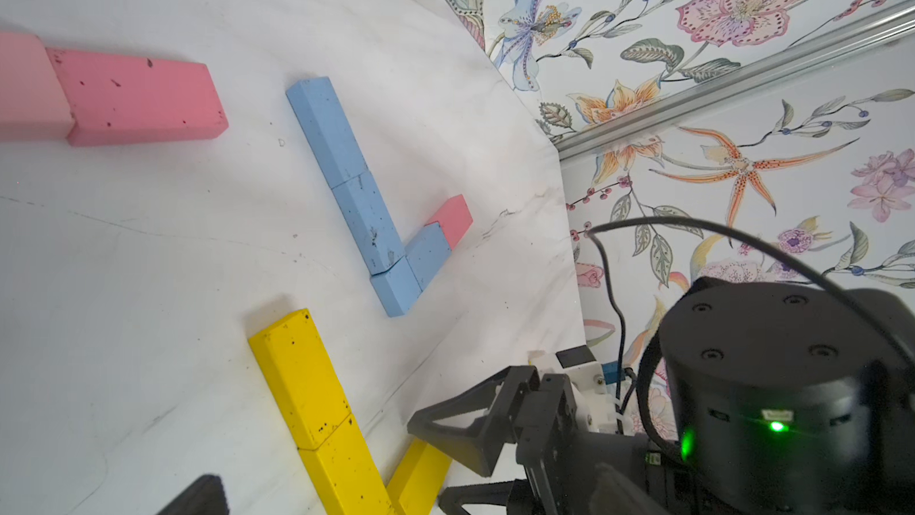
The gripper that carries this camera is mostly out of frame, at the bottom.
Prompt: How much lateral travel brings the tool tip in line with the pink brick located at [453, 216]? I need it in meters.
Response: 0.037 m right.

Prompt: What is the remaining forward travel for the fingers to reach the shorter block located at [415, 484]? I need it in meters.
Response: Around 0.099 m.

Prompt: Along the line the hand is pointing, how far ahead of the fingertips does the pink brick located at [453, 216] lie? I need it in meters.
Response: Around 0.272 m.

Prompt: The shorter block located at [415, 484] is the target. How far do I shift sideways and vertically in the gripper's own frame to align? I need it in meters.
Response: 0.002 m right, then 0.129 m down.

